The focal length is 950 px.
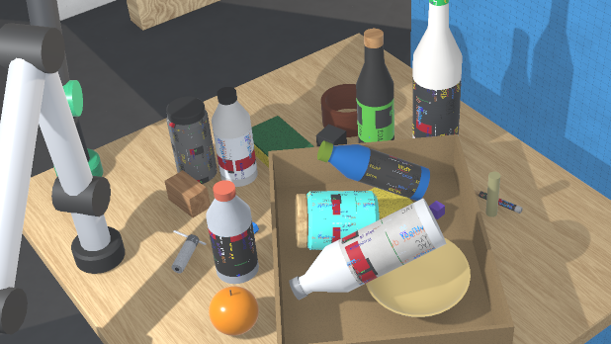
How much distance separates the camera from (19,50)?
1.160 m

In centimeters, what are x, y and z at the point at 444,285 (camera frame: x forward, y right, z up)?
(131.8, 19.5, -15.9)

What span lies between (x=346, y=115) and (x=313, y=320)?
1.372ft

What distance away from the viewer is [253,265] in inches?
54.00

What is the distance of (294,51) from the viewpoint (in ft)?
9.734

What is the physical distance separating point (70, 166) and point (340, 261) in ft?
1.264

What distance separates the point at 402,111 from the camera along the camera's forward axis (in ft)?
5.471

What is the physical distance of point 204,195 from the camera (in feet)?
4.872

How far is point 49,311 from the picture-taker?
219.7 cm

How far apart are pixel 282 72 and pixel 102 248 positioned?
0.549 metres

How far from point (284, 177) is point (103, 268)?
1.031ft

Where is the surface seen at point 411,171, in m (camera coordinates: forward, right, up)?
(1.431, 0.161, 0.001)

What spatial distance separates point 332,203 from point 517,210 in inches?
11.98

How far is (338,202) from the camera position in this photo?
1.344 m

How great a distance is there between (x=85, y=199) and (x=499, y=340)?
594 millimetres

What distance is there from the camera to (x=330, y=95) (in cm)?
165.0

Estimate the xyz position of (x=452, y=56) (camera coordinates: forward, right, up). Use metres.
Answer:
(1.429, 0.223, 0.175)

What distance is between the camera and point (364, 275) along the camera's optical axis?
4.122 ft
